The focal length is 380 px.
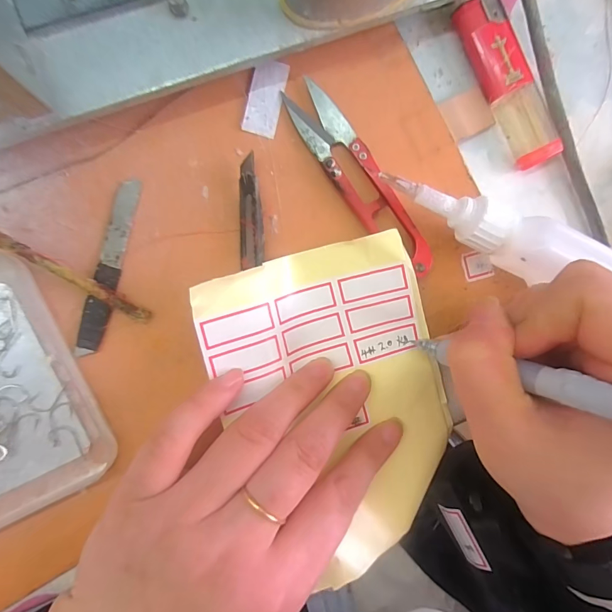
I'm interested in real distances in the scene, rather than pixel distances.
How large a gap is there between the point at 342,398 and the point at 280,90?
14.3 centimetres

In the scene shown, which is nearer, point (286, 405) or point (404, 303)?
point (286, 405)

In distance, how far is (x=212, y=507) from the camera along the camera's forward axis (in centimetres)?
13.6

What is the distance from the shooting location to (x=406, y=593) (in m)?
0.24

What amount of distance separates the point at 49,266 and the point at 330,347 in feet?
0.41

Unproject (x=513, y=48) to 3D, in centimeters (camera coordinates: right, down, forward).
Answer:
(9.7, -12.0, 17.7)

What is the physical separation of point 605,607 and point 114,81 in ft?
0.96

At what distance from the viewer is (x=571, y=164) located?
18.7 cm

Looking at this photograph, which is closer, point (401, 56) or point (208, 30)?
point (208, 30)

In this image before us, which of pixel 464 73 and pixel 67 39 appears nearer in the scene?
pixel 67 39

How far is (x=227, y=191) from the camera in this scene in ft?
0.57

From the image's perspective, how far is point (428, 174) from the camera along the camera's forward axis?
0.18m

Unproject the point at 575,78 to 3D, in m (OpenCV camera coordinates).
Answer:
(0.135, -0.114, 0.190)

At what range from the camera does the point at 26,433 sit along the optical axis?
169 mm

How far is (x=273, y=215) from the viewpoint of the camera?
17.6cm

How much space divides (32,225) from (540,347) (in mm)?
211

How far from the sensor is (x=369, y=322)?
183 mm

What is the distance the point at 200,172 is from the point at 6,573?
20.1 centimetres

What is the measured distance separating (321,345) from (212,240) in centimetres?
7.1

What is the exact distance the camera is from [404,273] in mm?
174

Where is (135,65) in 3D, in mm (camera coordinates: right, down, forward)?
(-67, -94, 149)
